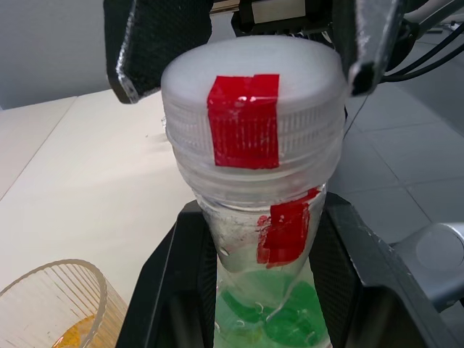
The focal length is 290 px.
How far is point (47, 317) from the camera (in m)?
0.17
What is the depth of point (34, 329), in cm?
16.0
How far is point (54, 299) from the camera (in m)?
0.17
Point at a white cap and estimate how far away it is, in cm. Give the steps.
Position in the image: (213, 183)
Edges: (166, 119), (344, 119)
Size in pixels = 344 − 166 = 178 px
Physical size ≈ 3.5 cm
Distance from the camera = focal length × physical size / size in pixels = 290 × 3.5 / 178 = 5.7 cm
